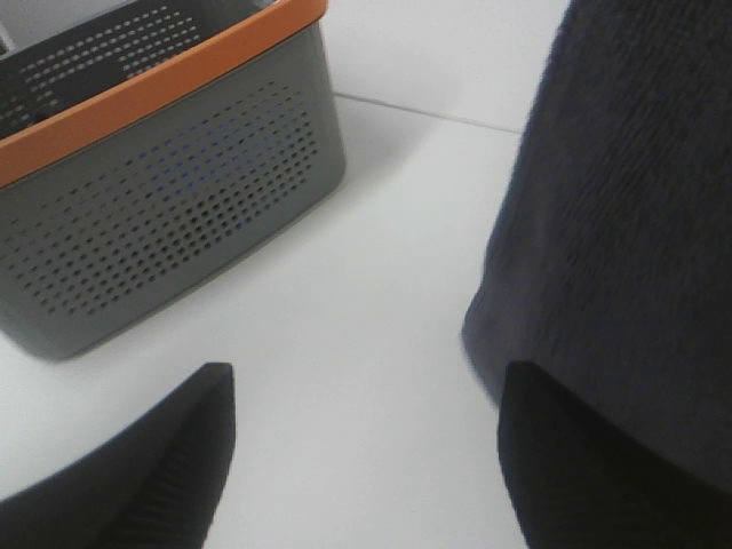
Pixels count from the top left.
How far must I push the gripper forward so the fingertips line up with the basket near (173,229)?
The gripper's remaining advance to be level with the basket near (173,229) is 32.2 cm.
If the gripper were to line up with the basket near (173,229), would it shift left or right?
To line up with the basket near (173,229), the gripper must shift left.
